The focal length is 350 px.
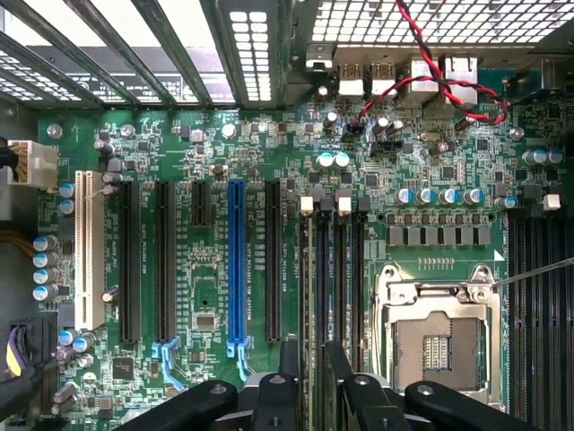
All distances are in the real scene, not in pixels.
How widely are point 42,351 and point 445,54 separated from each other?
0.263 meters

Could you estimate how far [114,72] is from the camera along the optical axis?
0.205m

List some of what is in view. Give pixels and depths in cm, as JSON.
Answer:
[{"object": "empty CPU socket", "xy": [439, 331], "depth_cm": 20.5}]

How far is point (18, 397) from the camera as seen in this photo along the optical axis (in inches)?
5.71

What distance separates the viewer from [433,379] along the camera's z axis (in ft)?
0.672

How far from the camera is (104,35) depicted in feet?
0.418

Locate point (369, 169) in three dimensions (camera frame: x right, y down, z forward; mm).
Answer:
(49, -30, 207)

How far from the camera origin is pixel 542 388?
0.675ft

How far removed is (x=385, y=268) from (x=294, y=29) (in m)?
0.135

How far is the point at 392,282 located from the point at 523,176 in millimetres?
101

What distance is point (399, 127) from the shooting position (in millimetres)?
196

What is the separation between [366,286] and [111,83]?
0.569 ft

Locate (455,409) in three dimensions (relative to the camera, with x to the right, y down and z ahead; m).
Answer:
(0.044, 0.050, 0.091)

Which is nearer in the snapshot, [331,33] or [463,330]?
[331,33]

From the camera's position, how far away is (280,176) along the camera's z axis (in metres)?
0.206

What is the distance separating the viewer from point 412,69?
0.592ft

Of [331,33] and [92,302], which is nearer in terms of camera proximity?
[331,33]
